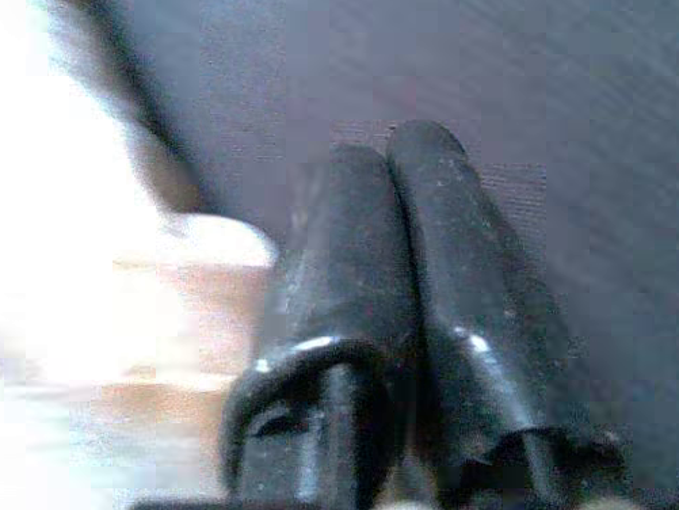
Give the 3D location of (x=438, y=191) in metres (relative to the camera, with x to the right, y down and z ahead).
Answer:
(0.014, -0.009, 0.076)

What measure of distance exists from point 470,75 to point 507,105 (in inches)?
0.50

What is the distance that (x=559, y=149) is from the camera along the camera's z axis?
0.117 m

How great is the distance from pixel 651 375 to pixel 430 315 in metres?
0.086

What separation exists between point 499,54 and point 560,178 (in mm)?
32

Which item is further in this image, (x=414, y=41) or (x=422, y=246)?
(x=414, y=41)

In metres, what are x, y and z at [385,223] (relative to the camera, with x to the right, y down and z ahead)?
(0.006, -0.004, 0.065)

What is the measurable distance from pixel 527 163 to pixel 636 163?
0.024 m

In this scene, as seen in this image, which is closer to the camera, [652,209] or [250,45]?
[652,209]

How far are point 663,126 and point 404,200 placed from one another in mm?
63

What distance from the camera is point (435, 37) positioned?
5.25 inches

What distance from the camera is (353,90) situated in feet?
0.520

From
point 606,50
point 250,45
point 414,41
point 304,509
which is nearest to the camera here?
point 304,509

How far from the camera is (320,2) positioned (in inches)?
6.27

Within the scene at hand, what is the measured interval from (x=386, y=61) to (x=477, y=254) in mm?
100

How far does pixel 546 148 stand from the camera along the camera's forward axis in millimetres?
118

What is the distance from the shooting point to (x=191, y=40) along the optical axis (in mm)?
214

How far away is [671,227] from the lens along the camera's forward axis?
0.105 metres

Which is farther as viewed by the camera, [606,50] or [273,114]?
[273,114]

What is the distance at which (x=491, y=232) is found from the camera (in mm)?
72

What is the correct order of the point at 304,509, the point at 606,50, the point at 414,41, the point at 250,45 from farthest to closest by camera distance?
1. the point at 250,45
2. the point at 414,41
3. the point at 606,50
4. the point at 304,509

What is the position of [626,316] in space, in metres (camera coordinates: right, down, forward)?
(0.064, 0.014, 0.117)

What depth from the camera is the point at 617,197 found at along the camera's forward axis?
111 mm
